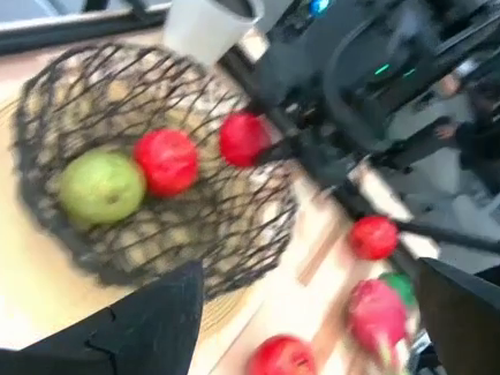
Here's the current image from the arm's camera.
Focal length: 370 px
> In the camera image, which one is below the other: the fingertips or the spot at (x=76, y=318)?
the spot at (x=76, y=318)
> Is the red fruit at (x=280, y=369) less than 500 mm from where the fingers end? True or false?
true
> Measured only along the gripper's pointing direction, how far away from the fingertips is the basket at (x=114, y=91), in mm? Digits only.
389
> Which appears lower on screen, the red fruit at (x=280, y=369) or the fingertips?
the red fruit at (x=280, y=369)
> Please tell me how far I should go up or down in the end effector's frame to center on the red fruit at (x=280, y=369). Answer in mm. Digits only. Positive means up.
-254
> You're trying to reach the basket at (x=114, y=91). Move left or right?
left
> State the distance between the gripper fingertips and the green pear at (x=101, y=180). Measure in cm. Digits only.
31.8
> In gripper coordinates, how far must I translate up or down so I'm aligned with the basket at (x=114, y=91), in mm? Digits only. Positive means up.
38
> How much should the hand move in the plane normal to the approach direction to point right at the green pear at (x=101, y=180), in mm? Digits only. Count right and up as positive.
(-182, -41)
